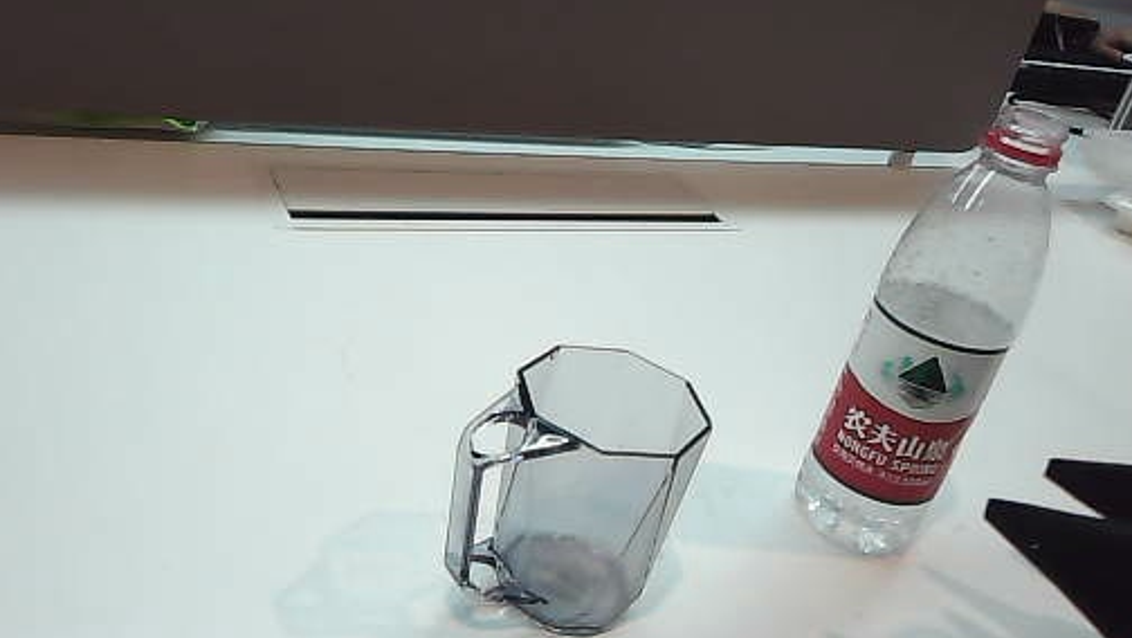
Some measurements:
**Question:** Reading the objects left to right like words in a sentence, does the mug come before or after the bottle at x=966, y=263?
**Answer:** before

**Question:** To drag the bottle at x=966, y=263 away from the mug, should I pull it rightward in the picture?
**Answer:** yes

